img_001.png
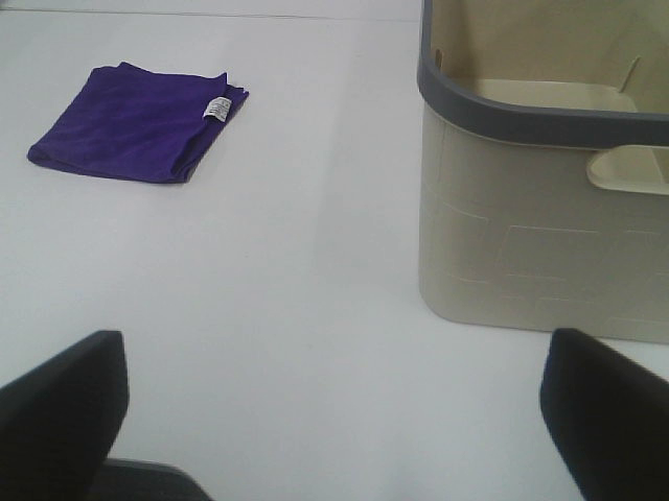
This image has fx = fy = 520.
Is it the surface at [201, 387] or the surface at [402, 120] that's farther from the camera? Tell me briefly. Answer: Looks like the surface at [402, 120].
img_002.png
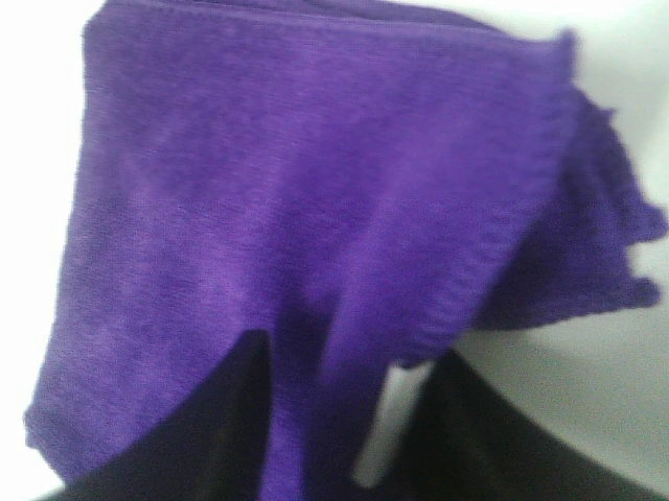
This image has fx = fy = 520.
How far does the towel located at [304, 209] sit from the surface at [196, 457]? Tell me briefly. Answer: Looks like 64 mm.
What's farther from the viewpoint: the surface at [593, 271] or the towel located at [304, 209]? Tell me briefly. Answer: The towel located at [304, 209] is more distant.
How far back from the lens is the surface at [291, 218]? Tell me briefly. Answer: Close to 124 mm.
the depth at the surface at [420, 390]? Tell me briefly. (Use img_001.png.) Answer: The surface at [420, 390] sits about 371 mm away.
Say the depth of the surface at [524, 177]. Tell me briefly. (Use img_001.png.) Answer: 261 mm or so.
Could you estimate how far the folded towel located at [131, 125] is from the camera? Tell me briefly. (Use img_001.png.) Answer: Close to 555 mm.
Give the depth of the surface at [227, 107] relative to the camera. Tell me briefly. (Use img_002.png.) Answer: Approximately 134 mm.
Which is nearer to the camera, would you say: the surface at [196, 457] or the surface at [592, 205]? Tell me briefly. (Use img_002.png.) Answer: That would be the surface at [196, 457].
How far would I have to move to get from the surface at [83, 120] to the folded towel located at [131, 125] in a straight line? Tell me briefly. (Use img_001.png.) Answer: Somewhere around 55 mm.
